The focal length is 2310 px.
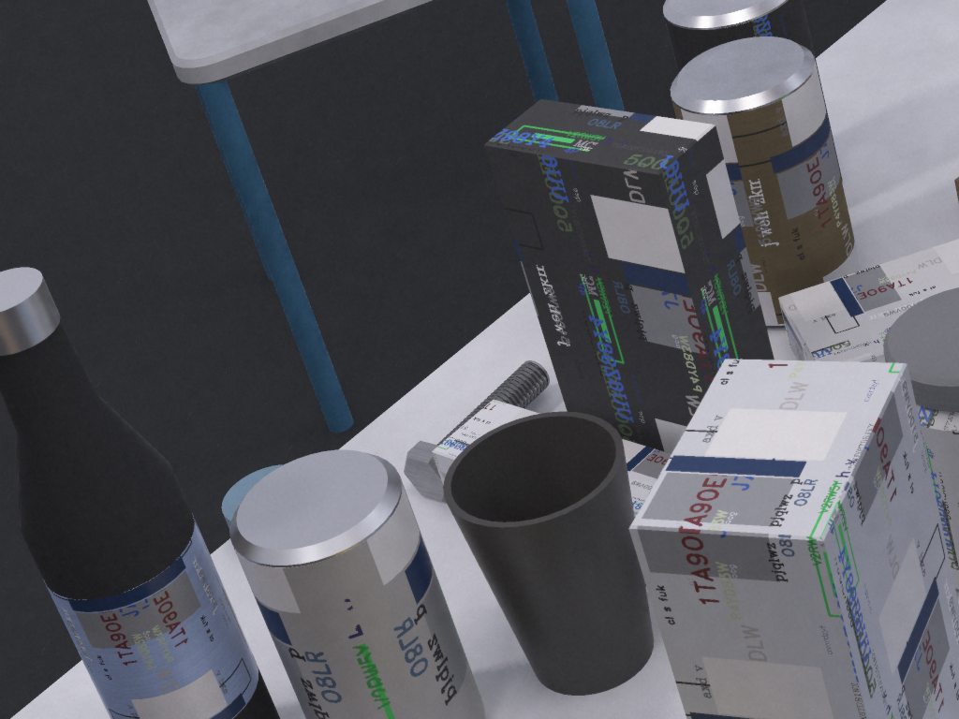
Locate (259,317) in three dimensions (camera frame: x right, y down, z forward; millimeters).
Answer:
(-263, -50, 2769)

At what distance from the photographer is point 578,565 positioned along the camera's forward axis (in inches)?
33.84

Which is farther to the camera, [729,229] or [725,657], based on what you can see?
[729,229]

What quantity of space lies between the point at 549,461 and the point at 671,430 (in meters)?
0.07

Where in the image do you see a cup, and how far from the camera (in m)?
[561, 556], 0.855 m

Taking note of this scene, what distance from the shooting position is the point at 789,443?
2.384 ft

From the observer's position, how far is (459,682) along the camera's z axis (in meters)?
0.88

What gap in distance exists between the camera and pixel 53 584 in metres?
0.85

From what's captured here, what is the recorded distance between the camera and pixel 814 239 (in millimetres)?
1049

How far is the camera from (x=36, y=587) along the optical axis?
2.42 m

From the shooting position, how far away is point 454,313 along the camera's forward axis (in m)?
2.65

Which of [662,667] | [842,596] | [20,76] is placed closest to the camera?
[842,596]

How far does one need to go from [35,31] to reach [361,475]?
9.987 ft

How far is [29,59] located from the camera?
144.29 inches

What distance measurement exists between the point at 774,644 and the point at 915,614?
0.07m

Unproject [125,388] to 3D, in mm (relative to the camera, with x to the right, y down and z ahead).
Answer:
(-416, 35, 2716)

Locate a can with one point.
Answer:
(774, 161)

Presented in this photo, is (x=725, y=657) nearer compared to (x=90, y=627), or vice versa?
(x=725, y=657)

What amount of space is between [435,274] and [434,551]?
174.1 cm
